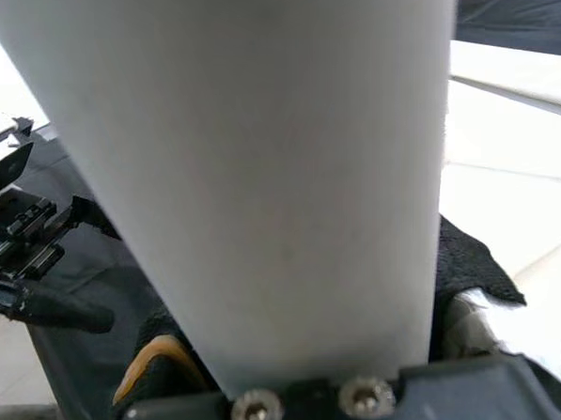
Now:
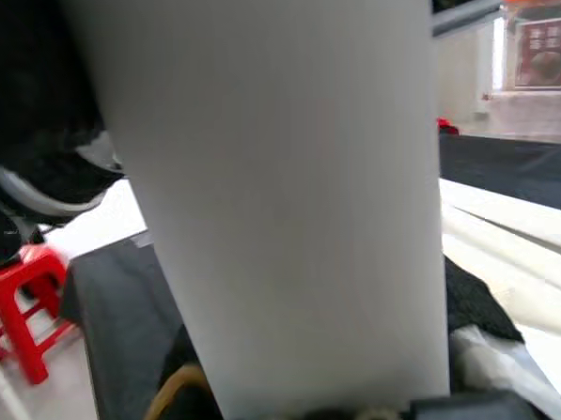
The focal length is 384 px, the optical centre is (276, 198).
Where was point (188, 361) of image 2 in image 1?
on the gripper
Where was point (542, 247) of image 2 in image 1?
[504, 94]
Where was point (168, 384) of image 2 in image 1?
on the gripper
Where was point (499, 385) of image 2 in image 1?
on the gripper
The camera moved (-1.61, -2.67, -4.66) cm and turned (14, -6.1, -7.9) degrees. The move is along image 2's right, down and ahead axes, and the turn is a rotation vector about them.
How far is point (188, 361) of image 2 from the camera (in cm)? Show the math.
Match in image 1: it moves with the camera, so can't triangulate
Depth ≈ 6.9 cm
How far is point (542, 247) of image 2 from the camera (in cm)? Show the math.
Match in image 1: (504, 94)
Lens distortion: small
Corrected for the turn = (504, 94) rotated by (-14, 6.1, 7.9) degrees = (563, 222)
Disparity in y = 222 - 247 = -25 px
Pixels from centre = 222 - 198 = 24 px
Depth = (focal length * move down - pixels from centre * move ahead) / disparity = (384 * (-2.67) - 24 * (-4.66)) / (-25) = (-1025.28 - (-111.84)) / (-25) = -913.44 / (-25) = 36.5 cm
